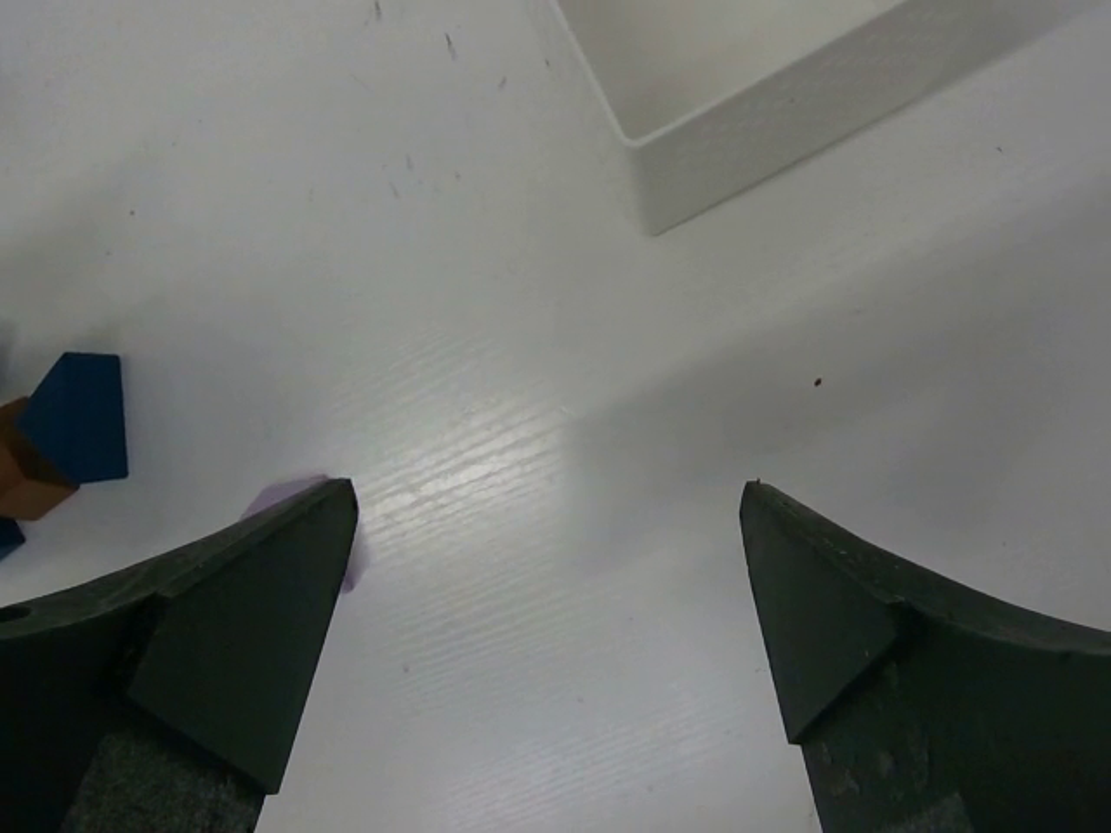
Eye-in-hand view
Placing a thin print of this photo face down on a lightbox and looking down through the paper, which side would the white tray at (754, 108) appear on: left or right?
left

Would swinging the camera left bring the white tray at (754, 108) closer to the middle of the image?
no

